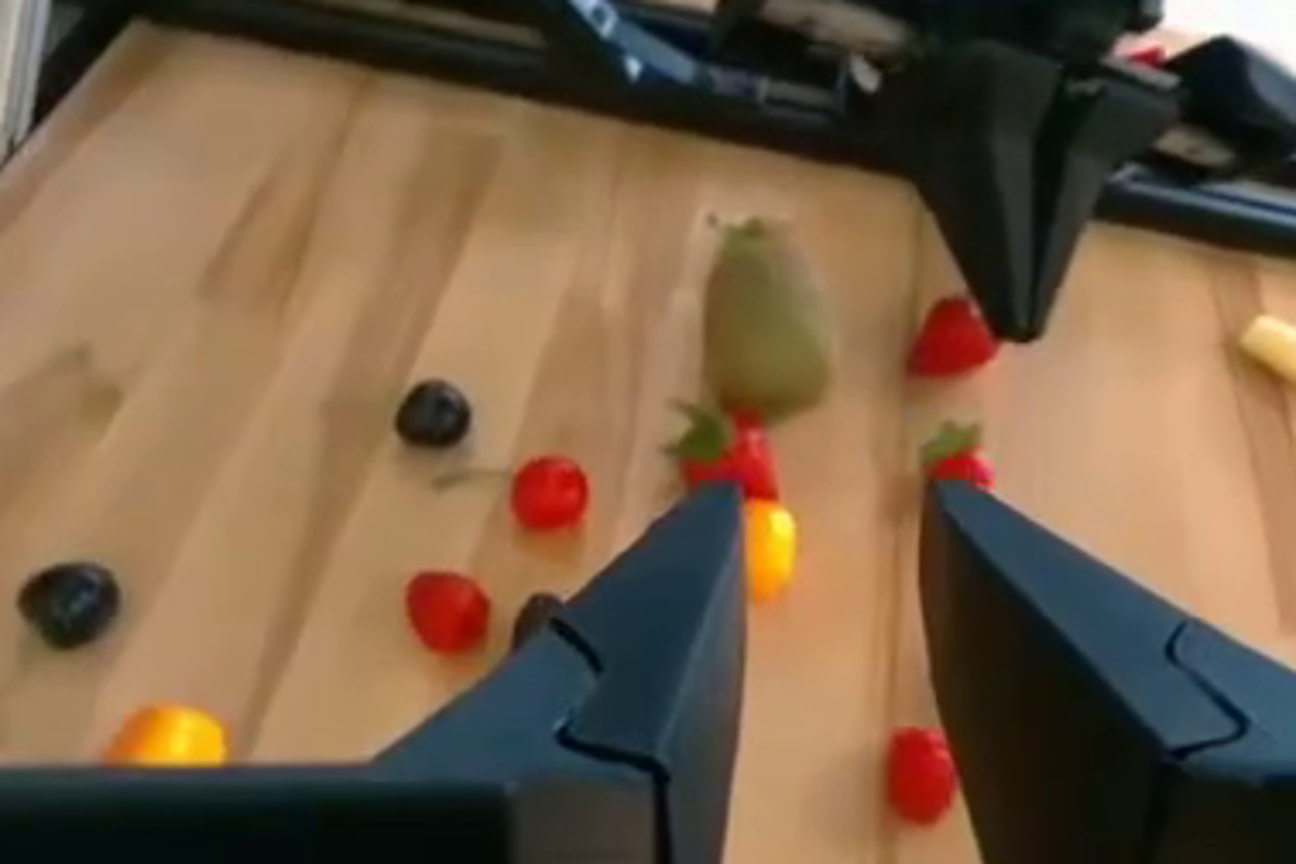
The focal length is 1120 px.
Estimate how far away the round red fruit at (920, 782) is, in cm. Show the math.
Real size ≈ 2.6 cm
Opposite edges: (920, 728), (920, 821)
Size in the image = 821 - 728 = 93 px
Depth = focal length · real size / size in the image = 1120 · 2.6 / 93 = 31.3 cm
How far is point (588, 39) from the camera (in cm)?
49.2
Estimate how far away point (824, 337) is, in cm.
40.7
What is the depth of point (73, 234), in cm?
42.6
